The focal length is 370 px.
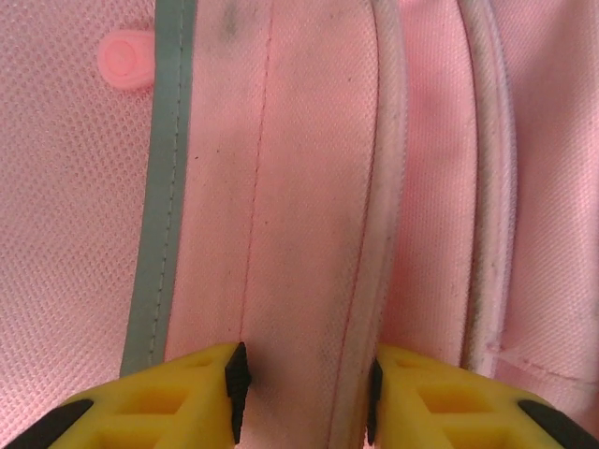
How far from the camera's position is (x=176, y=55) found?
96 millimetres

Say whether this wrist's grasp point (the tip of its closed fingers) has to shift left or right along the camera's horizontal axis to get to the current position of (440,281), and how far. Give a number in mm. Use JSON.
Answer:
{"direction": "right", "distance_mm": 34}

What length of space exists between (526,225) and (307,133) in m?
0.060

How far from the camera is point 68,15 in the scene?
3.70 inches

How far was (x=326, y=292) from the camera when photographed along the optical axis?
8.6 cm

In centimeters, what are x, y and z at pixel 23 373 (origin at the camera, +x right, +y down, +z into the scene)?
(-7.4, 4.0, 9.9)

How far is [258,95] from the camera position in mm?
94

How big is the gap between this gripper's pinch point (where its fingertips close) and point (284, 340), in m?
0.008

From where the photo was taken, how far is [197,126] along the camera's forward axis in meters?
0.098

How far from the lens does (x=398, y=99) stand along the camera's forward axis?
0.080 meters

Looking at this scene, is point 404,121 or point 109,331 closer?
point 404,121

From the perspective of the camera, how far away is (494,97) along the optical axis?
3.54 inches

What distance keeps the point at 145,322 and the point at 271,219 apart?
1.83 inches

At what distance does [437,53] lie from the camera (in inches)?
3.64

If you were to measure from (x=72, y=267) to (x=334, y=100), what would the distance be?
0.083m

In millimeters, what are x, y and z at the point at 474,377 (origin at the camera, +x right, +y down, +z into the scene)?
(35, 30, 72)

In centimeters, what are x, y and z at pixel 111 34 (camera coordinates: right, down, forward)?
(-4.8, -5.0, 9.5)

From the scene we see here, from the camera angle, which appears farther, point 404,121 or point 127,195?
point 127,195

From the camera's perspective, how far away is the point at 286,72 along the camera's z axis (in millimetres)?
91

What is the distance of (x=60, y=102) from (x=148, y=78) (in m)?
0.025

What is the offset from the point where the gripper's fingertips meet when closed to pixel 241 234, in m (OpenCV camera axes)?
(-0.016, -0.032, 0.003)

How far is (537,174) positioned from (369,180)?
4.6cm

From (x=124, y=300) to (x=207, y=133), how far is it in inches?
2.05
